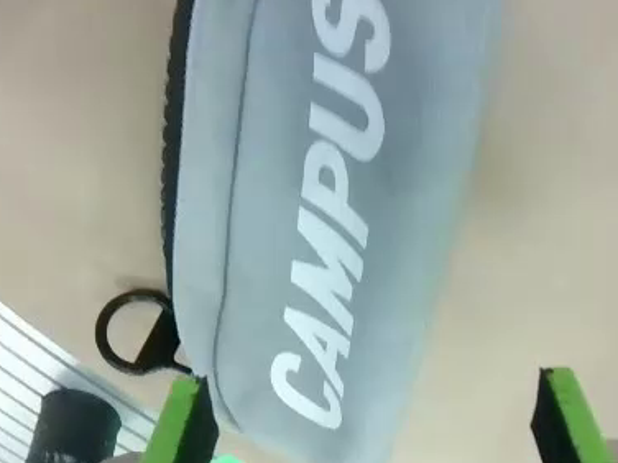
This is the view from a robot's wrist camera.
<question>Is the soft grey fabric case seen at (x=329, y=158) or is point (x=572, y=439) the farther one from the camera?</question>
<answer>soft grey fabric case seen at (x=329, y=158)</answer>
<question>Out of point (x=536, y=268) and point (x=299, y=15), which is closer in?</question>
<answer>point (x=299, y=15)</answer>
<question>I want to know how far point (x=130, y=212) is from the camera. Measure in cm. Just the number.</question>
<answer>23.8</answer>
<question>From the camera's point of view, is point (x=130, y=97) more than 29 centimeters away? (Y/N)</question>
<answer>N</answer>
